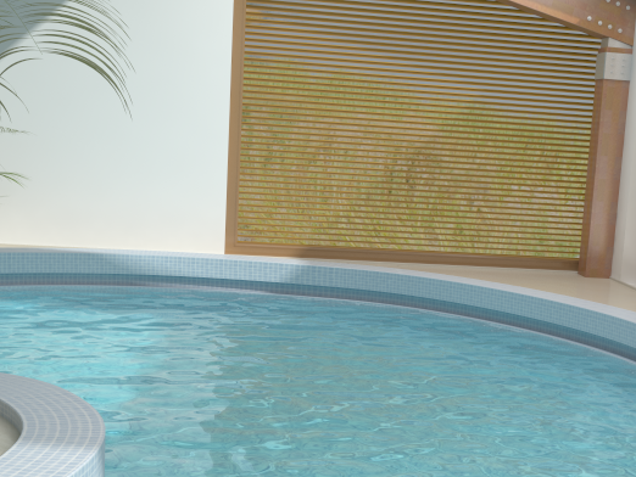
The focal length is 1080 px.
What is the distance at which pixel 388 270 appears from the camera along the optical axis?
10941 millimetres

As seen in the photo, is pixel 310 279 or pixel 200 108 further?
pixel 200 108

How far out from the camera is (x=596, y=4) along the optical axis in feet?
38.0

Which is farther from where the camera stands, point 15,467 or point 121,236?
point 121,236

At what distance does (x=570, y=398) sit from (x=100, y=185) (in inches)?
248

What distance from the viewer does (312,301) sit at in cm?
1089

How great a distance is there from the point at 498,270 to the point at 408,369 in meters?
4.36

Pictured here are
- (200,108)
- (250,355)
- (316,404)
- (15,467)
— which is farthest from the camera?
(200,108)

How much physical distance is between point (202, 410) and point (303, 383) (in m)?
0.99

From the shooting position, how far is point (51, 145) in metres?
11.8

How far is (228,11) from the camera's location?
38.4ft

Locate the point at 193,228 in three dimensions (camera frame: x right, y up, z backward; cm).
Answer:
(-133, 10, -1193)

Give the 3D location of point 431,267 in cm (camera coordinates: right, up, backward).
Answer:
(128, -32, -1207)

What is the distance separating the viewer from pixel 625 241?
455 inches

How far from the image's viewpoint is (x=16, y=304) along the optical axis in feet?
32.4

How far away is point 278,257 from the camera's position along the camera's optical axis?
1200 cm

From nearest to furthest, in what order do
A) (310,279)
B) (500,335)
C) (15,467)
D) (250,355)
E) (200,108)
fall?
(15,467) → (250,355) → (500,335) → (310,279) → (200,108)

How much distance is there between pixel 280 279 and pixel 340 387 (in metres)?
3.88

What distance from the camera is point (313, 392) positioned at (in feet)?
23.5

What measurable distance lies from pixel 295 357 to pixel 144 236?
13.6ft

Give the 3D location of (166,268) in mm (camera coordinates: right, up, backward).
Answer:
(-1523, -311, -11190)

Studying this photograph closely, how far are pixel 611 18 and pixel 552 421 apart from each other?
20.7 feet

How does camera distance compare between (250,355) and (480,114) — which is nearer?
(250,355)
